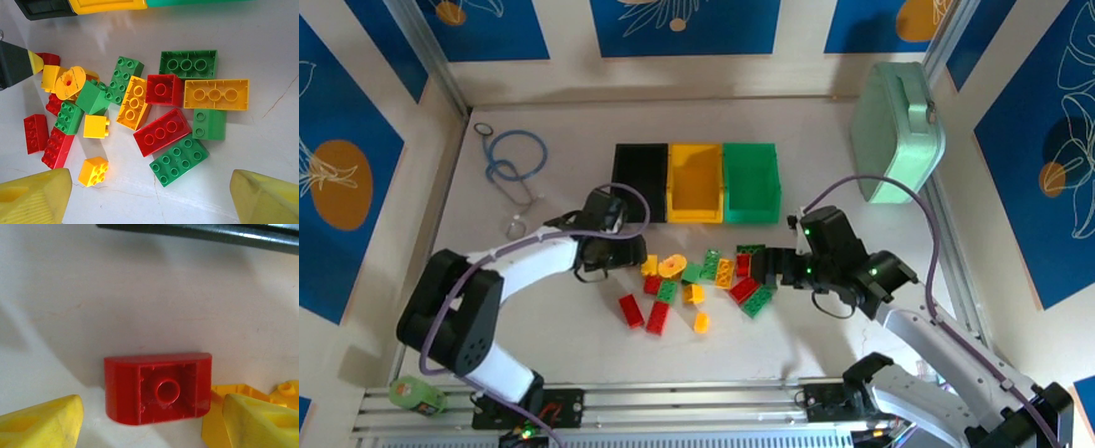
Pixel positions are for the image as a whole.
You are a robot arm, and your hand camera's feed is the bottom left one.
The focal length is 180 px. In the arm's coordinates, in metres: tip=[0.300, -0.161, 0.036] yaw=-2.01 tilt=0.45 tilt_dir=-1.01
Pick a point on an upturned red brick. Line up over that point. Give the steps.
Upturned red brick: pixel (158, 387)
Spot straight below the gripper: (152, 404)
Gap right in the image ≈ 0.002 m
Gap up in the image ≈ 0.009 m
Image right, in the arm's axes = (cos(yaw), sin(yaw)) = (cos(-2.01), sin(-2.01)) = (-0.425, -0.905)
Image up, in the arm's axes = (-sin(yaw), cos(yaw)) = (0.905, -0.425)
Move = gap right × image right + gap up × image up = 0.002 × (-0.425, -0.905) + 0.009 × (0.905, -0.425) = (0.007, -0.006) m
Goal = tip + move = (0.300, -0.161) + (0.007, -0.006) = (0.307, -0.167) m
Length of the move = √(0.007² + (-0.006)²) = 0.009 m
Already lined up (within 0.02 m)? 0.009 < 0.02, so yes
